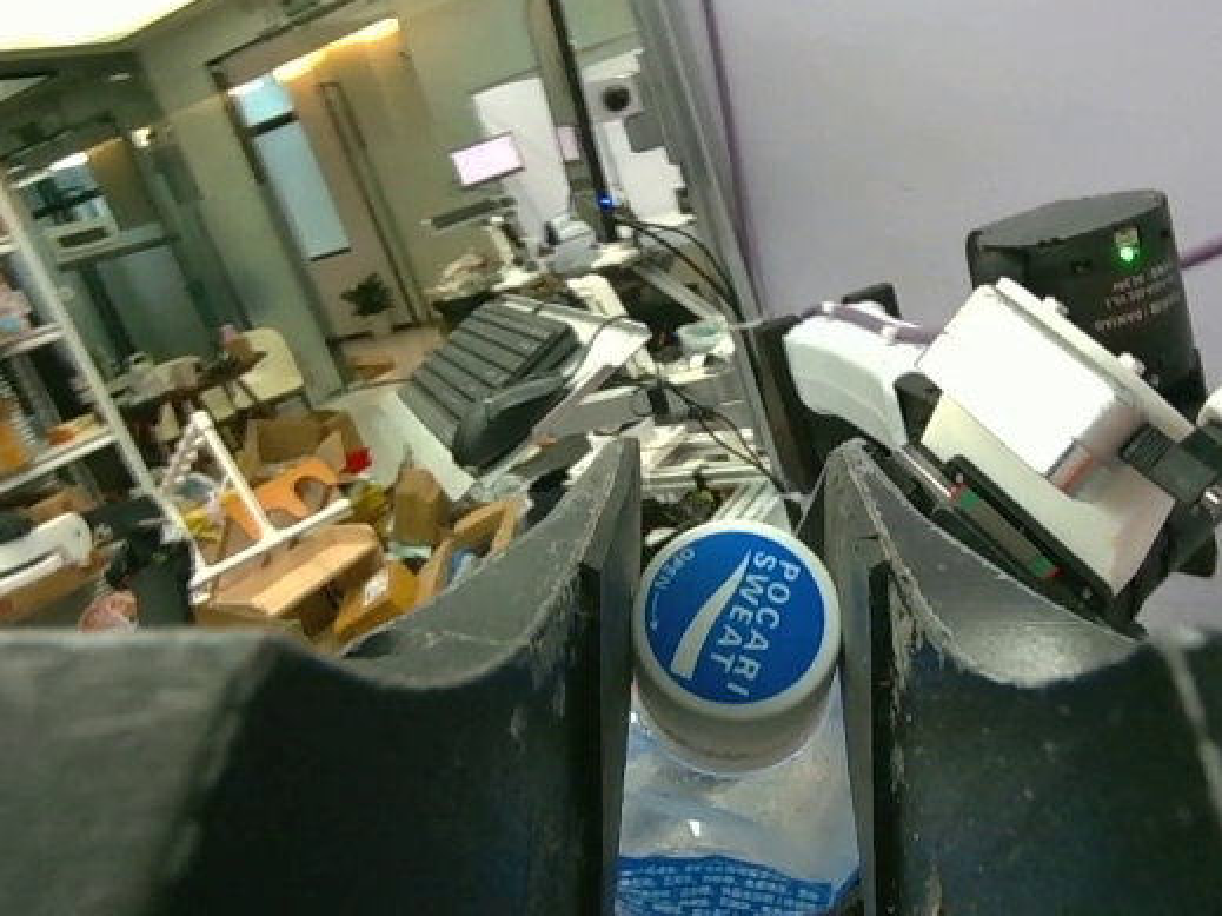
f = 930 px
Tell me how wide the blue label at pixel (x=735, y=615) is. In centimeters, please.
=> around 2.4 centimeters
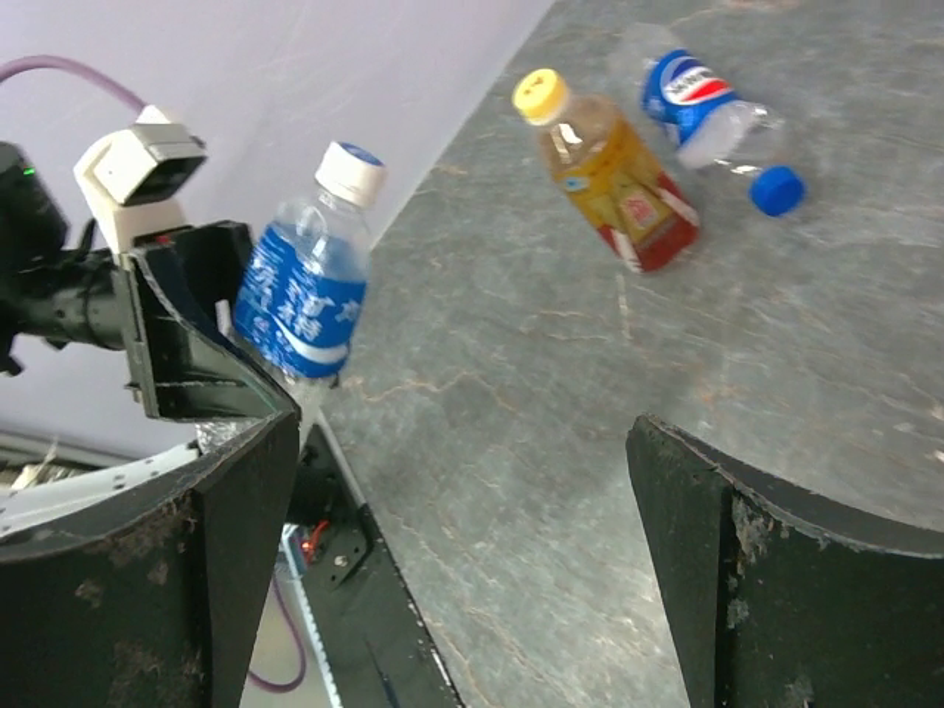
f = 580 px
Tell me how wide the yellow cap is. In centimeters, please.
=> around 3.0 centimeters
